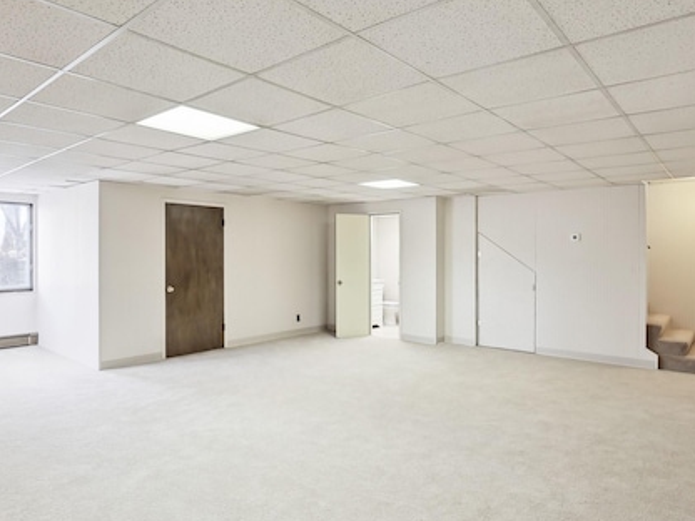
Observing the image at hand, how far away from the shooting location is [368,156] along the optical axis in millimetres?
4516

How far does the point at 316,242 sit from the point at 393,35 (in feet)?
23.3

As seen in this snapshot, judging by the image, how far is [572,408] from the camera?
475 cm

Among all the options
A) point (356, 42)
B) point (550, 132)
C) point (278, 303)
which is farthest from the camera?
point (278, 303)

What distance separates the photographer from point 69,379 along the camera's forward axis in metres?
5.58

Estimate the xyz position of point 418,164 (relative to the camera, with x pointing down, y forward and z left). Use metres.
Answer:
(-0.96, 5.00, -0.71)

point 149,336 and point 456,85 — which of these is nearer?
point 456,85

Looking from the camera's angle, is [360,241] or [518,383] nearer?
[518,383]

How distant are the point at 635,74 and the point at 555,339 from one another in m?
5.27

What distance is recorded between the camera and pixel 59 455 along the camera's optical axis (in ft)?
11.5

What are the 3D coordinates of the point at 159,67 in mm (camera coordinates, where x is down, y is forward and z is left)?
(-939, 2397, 919)

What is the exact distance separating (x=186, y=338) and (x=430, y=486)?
4848 millimetres

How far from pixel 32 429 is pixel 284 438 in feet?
7.01

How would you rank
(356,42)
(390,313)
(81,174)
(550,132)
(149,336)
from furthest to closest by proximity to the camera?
(390,313)
(149,336)
(81,174)
(550,132)
(356,42)

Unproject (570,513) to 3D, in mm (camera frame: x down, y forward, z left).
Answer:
(1439, 2815, -1262)

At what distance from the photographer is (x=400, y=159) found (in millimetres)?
4707

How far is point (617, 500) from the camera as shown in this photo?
2.98 metres

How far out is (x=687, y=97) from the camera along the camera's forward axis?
2.93 metres

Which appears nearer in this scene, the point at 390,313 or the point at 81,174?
the point at 81,174

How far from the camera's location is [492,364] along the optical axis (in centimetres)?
654

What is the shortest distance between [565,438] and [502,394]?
1204mm

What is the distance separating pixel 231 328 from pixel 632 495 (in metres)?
5.81

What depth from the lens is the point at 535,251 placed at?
24.1 feet
